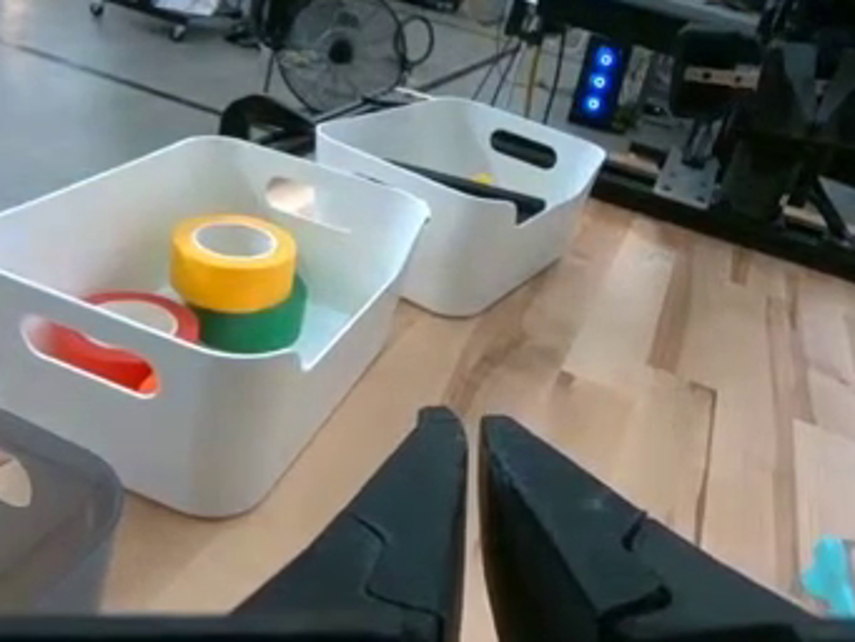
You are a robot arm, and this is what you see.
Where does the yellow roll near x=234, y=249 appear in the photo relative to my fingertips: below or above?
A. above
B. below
A
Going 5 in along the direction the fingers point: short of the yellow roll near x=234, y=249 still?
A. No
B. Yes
B
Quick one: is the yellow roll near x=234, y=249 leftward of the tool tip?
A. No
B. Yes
B
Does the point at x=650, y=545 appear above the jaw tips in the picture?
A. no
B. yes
A
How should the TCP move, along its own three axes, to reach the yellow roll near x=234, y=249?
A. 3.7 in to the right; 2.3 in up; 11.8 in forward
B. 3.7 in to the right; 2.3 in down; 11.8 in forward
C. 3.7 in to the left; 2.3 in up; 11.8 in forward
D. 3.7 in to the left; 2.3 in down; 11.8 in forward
D
